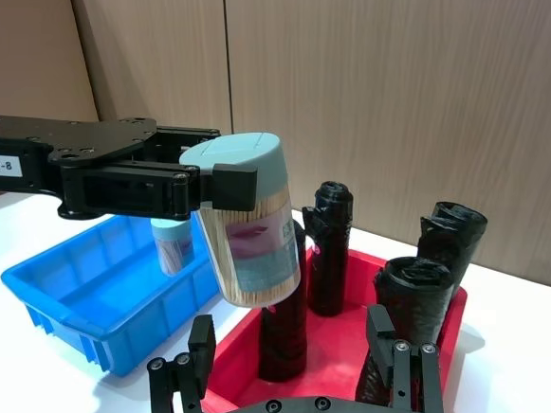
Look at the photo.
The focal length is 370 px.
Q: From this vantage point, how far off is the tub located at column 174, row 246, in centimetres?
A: about 48.3 centimetres
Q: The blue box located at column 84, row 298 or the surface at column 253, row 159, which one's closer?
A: the surface at column 253, row 159
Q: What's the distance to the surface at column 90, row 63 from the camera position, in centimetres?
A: about 83.9 centimetres
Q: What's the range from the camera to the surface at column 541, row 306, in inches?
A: about 18.1 inches
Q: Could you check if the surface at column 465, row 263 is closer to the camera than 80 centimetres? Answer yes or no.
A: yes
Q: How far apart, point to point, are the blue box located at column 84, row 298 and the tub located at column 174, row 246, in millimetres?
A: about 126 millimetres
